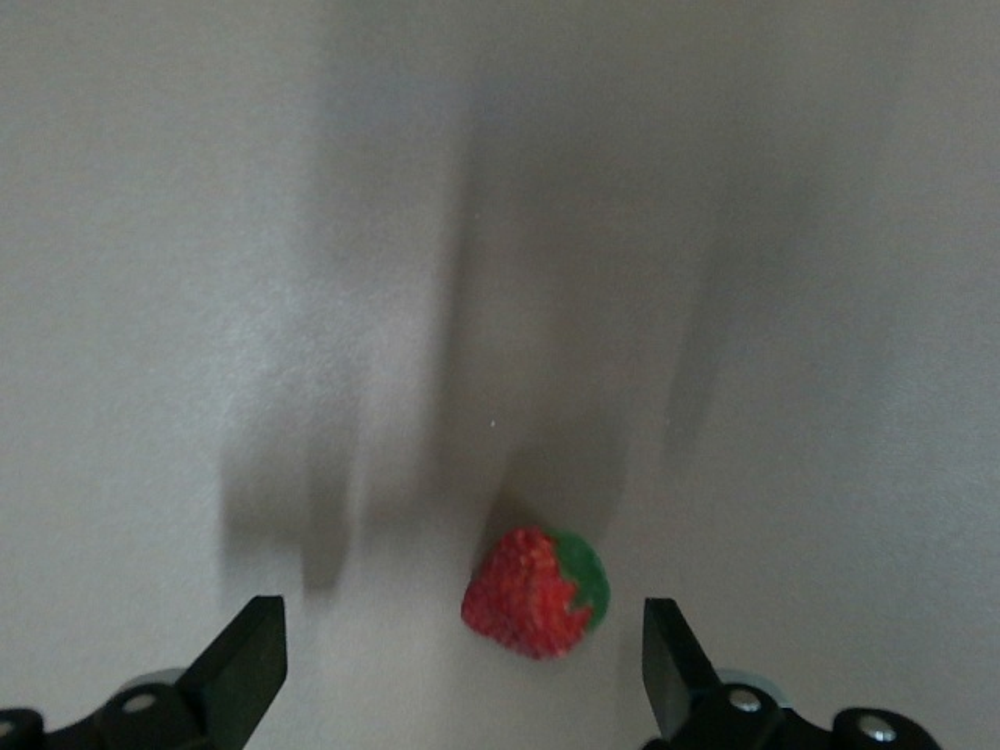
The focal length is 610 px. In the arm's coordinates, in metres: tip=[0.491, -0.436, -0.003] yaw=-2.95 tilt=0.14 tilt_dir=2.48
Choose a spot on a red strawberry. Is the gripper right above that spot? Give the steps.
Red strawberry: pixel (536, 597)
Going straight down, the gripper lands at: (466, 604)
Error right in the picture ≈ 0.018 m
Error up in the picture ≈ 0.008 m
Picture right, in the arm's axes = (cos(yaw), sin(yaw)) = (cos(-2.95), sin(-2.95)) = (-0.982, -0.190)
Picture up, in the arm's axes = (-sin(yaw), cos(yaw)) = (0.190, -0.982)
Move = error right × picture right + error up × picture up = 0.018 × (-0.982, -0.190) + 0.008 × (0.190, -0.982) = (-0.016, -0.011) m
Goal = tip + move = (0.491, -0.436) + (-0.016, -0.011) = (0.475, -0.447) m
Length of the move = √((-0.016)² + (-0.011)²) = 0.019 m
Lined up (within 0.02 m)? 0.019 < 0.02, so yes
